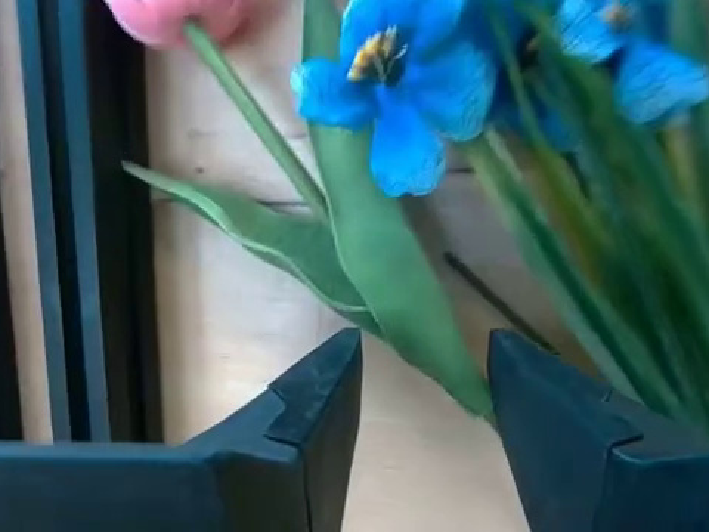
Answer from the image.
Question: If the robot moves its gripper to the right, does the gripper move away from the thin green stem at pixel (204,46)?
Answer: yes

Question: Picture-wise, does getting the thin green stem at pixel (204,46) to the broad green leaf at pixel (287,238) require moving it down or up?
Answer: down

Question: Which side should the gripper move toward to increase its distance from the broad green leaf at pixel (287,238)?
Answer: right

